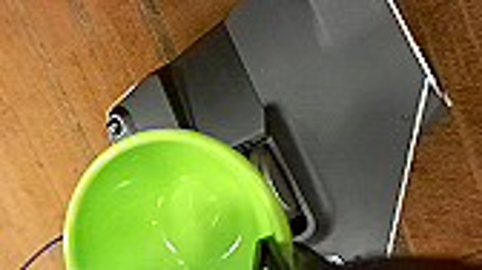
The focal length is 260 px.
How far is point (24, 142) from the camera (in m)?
1.34
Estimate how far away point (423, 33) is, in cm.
55.3
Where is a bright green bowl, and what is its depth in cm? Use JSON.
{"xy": [173, 208], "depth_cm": 16.3}
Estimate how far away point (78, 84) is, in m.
1.05
